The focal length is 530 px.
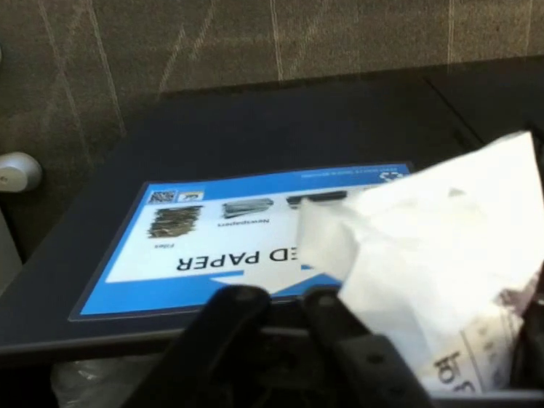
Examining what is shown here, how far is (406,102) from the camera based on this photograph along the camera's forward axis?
736mm

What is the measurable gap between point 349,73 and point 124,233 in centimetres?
58.7

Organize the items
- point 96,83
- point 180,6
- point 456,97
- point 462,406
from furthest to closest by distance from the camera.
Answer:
point 96,83
point 180,6
point 456,97
point 462,406

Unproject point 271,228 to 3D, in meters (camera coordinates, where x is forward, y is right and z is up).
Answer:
(0.473, 0.000, -0.021)

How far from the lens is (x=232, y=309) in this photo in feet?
0.428

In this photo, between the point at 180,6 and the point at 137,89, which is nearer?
the point at 180,6

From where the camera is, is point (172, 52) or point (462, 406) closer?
point (462, 406)

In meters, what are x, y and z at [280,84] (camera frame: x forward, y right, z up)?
(0.963, 0.016, 0.216)

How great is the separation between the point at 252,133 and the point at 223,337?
0.601m

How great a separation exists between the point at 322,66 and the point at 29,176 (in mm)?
580

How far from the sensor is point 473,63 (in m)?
0.923

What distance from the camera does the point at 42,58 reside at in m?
0.958

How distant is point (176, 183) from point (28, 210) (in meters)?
0.639

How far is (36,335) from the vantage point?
0.389m

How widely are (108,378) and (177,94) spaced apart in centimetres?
91.8

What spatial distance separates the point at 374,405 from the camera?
0.272 feet

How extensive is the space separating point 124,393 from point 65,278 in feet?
1.241

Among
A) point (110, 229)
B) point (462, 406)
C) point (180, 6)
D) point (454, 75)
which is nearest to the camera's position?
point (462, 406)

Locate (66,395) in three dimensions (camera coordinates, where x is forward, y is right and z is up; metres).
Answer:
(0.420, -0.155, -0.145)

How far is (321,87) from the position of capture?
2.811 ft

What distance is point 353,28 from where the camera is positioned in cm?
91.2

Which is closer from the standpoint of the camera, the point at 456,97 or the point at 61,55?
the point at 456,97

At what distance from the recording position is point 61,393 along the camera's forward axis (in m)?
0.420
